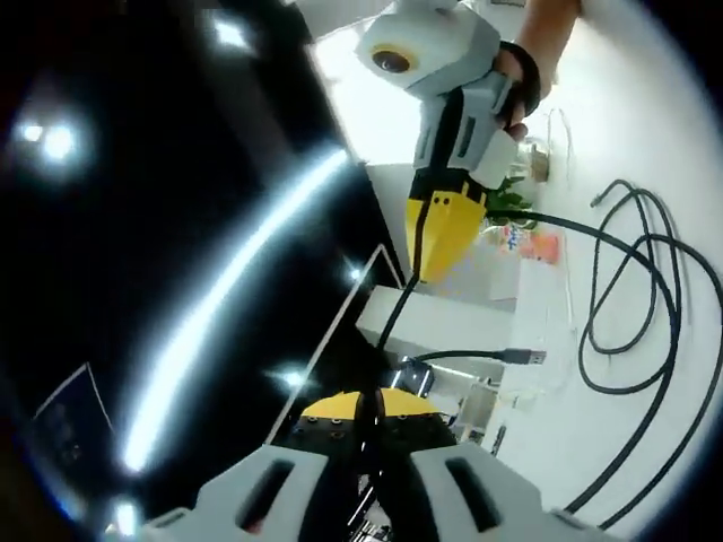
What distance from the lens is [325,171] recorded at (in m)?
2.396

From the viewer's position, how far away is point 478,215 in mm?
121

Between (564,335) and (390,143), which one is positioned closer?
(564,335)

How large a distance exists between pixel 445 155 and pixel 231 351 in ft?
8.382

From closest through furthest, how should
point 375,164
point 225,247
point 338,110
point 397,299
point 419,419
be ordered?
1. point 419,419
2. point 225,247
3. point 338,110
4. point 375,164
5. point 397,299

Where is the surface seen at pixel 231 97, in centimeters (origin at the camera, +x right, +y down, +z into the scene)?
(-127.4, -162.4, 143.6)

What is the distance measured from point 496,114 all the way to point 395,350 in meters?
3.543

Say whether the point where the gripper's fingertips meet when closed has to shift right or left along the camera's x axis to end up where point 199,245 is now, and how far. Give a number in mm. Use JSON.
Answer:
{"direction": "left", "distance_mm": 1469}

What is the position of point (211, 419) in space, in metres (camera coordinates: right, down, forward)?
(-1.750, 1.595, 1.831)

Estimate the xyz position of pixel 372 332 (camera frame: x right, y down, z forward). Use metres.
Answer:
(0.028, 0.791, 3.226)

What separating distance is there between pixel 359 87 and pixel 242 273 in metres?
2.295

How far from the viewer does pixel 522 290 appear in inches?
35.59

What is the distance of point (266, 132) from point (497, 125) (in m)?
2.464

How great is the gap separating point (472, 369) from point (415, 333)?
2.951ft

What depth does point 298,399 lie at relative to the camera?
114.21 inches

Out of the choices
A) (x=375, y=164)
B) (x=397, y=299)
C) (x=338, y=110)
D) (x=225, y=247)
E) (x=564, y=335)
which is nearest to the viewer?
(x=564, y=335)

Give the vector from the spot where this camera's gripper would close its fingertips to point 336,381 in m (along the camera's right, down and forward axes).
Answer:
(-0.539, 1.630, 3.370)

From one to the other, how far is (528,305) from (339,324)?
2.914m

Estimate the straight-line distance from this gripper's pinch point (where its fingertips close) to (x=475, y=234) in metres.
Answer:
0.097

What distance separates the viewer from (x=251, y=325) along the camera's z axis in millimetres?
2217

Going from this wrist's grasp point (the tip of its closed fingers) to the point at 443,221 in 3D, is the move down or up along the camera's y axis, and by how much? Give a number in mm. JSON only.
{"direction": "up", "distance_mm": 79}

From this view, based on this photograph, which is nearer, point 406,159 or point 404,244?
point 406,159

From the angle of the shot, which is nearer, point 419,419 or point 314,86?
point 419,419

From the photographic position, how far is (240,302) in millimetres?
2076

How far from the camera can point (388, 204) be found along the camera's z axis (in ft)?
10.574

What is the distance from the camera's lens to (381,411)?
0.083 metres

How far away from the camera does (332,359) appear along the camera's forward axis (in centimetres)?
337.4
